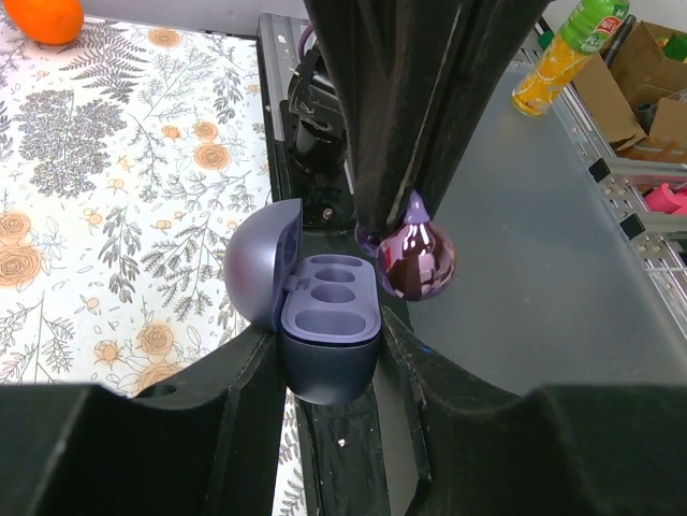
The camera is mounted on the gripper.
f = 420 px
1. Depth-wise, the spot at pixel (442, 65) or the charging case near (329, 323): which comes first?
spot at pixel (442, 65)
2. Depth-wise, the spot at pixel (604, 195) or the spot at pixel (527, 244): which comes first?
spot at pixel (527, 244)
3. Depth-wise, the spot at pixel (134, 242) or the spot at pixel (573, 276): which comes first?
spot at pixel (134, 242)
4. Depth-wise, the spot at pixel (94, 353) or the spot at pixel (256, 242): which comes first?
spot at pixel (256, 242)
